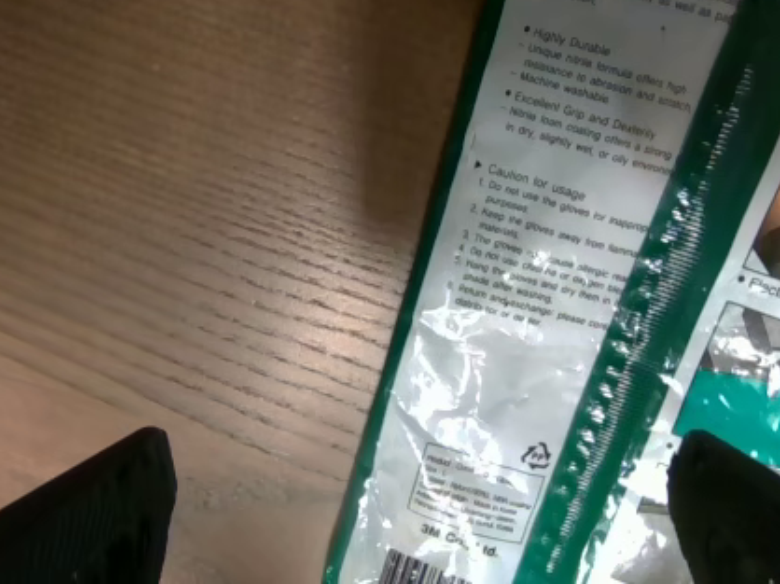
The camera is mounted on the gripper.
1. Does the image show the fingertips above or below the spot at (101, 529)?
Above
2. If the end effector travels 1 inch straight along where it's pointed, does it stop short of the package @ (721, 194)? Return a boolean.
True
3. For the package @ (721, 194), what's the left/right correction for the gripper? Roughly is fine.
3 inches to the right
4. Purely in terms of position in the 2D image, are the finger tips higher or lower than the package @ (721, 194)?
Lower
